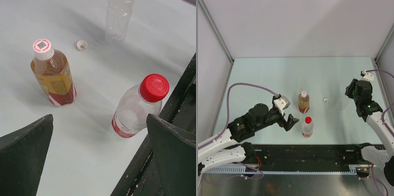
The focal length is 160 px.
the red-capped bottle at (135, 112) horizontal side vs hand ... right
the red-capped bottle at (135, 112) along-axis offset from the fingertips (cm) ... 4.8
